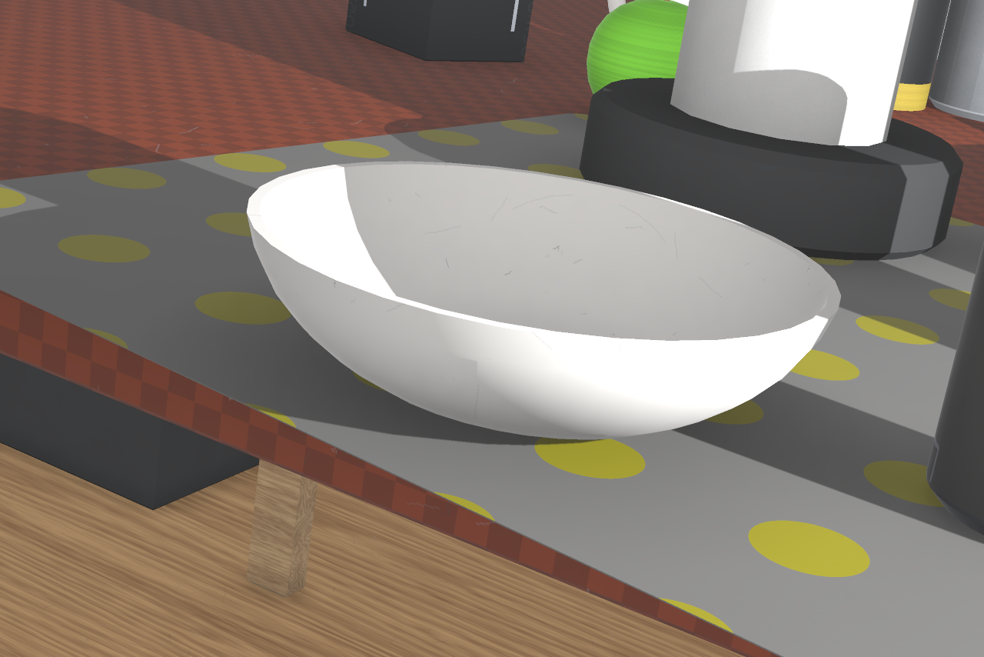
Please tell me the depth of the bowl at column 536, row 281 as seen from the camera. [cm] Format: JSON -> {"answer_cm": 46.0}
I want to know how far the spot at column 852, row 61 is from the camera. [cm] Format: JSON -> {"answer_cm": 58.7}
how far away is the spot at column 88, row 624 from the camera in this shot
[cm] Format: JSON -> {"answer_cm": 182.6}
